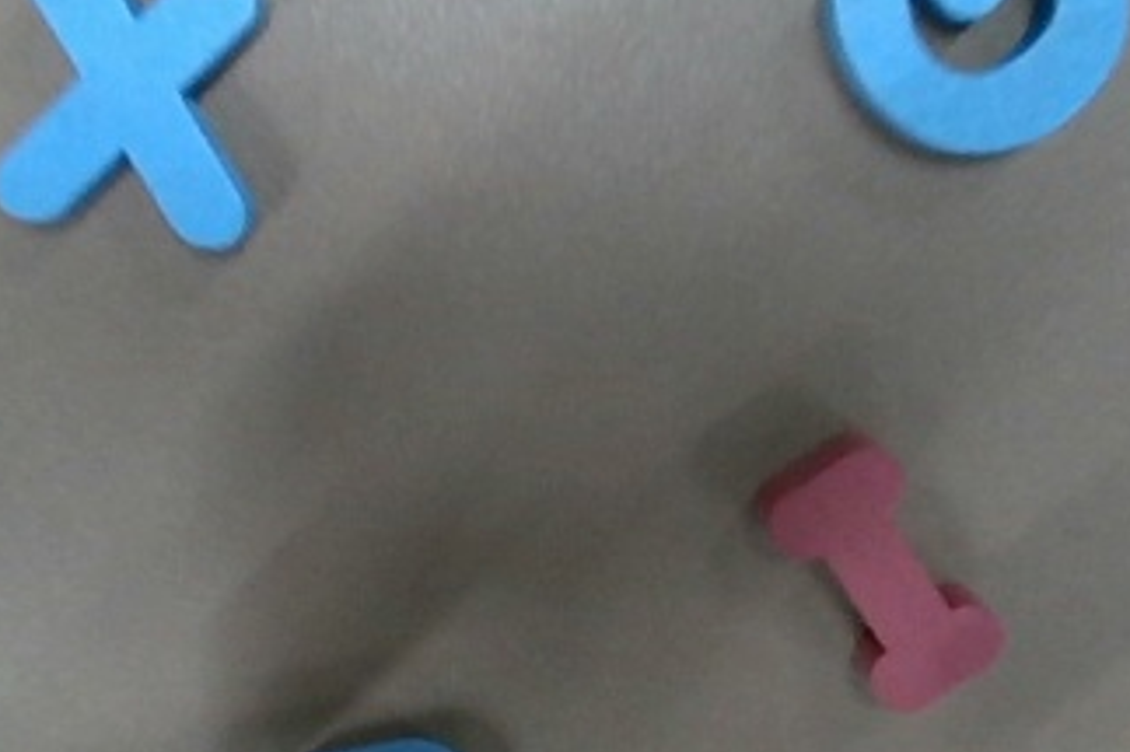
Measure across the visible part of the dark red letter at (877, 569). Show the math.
Physical size ~ 3.4 cm
Edges: (803, 456), (954, 687)
Size in the image = sqrt((954 - 803)**2 + (687 - 456)**2) = 276 px
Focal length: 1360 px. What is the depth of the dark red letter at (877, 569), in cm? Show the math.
Distance = focal length * physical size / size in the image = 1360 * 3.4 / 276 = 16.8 cm
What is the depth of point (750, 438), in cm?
16.4
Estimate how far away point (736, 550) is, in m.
0.166
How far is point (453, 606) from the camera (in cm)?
16.7
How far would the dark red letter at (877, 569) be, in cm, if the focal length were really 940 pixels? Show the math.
Distance = focal length * physical size / size in the image = 940 * 3.4 / 276 = 11.6 cm
